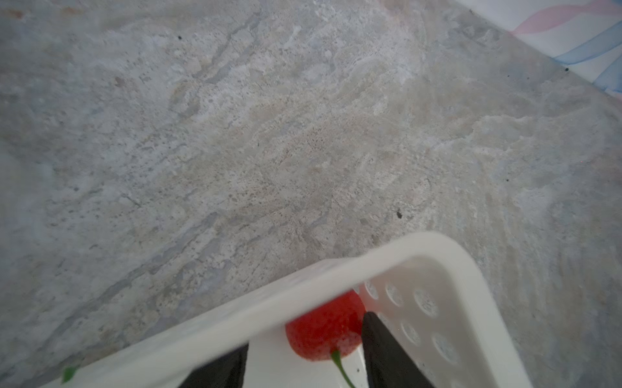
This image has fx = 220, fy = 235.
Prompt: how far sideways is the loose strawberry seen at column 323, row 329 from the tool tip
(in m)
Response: 0.008 meters to the right

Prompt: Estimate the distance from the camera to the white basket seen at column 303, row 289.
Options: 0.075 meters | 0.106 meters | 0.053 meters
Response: 0.053 meters

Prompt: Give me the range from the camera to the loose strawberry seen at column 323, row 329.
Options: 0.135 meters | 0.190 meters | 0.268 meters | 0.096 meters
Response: 0.096 meters

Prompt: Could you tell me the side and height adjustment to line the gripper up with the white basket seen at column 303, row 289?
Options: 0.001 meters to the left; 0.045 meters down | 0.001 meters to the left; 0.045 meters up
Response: 0.001 meters to the left; 0.045 meters up

